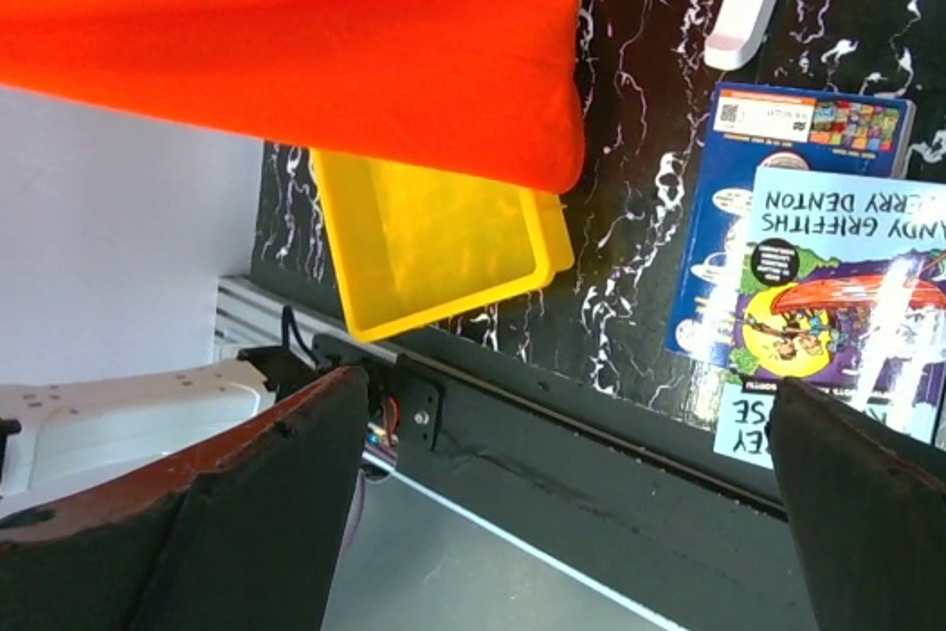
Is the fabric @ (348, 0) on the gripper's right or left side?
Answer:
left
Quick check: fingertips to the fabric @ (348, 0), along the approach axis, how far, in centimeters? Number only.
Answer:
28.9
